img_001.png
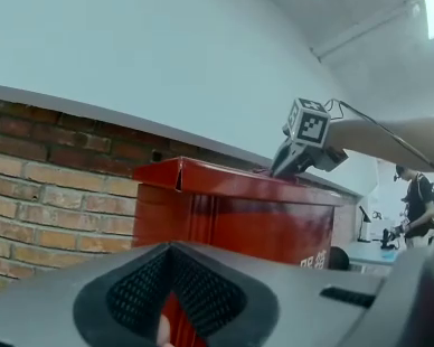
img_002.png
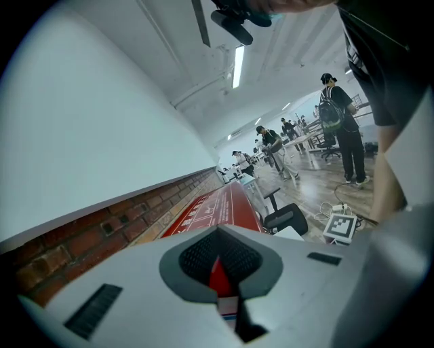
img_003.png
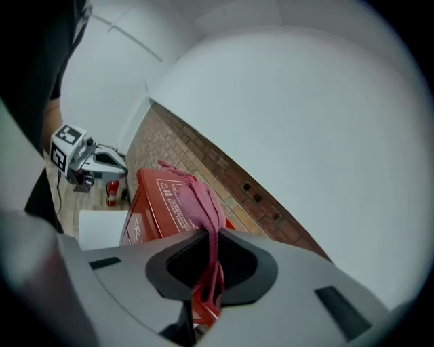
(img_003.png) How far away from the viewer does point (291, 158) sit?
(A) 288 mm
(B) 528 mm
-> (A)
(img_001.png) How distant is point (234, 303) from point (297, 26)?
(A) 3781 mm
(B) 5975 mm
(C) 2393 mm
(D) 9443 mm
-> (C)
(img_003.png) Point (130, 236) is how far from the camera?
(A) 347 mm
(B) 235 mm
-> (B)
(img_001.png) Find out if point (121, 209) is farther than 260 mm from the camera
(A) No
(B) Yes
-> (B)
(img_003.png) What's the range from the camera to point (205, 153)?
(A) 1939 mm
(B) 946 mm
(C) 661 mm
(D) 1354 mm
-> (C)
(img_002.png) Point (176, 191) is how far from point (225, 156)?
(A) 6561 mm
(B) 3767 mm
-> (B)
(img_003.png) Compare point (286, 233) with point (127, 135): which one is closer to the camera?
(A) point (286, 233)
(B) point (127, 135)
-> (A)
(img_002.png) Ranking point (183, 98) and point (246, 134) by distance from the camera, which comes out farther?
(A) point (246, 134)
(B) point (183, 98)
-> (A)
